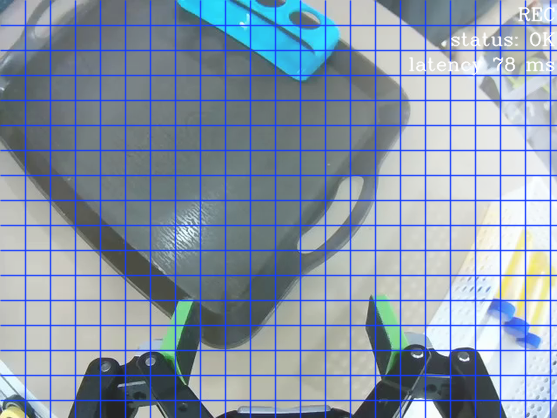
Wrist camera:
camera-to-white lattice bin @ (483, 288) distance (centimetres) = 22.8
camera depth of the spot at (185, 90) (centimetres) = 26.7
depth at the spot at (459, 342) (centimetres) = 21.2
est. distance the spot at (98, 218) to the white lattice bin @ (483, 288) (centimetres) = 33.4
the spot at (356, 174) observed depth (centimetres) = 27.1
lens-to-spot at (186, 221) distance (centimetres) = 25.2
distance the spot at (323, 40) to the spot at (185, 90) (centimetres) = 13.0
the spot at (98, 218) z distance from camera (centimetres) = 23.7
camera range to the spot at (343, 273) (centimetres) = 27.1
